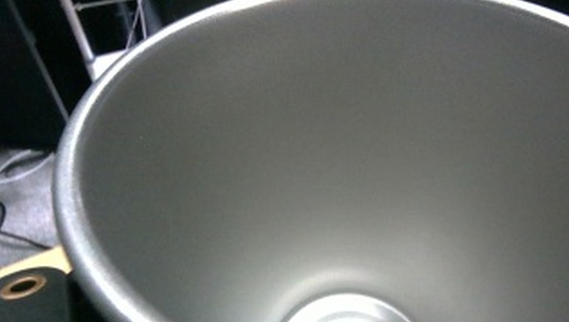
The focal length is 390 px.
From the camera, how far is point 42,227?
1.420 metres

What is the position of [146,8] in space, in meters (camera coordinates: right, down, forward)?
(-0.581, -0.650, 1.743)

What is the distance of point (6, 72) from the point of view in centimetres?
143.7

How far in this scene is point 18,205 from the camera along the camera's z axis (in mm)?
1532

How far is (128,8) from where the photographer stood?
1.754 meters

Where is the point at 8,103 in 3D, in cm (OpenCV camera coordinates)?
(-101.0, -20.9, 152.6)

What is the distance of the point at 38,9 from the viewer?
1.409 m

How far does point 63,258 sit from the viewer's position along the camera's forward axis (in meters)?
0.378

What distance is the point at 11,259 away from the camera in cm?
131.0

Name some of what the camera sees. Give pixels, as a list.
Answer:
- cup (386, 168)

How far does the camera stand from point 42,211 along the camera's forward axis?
149.2 centimetres
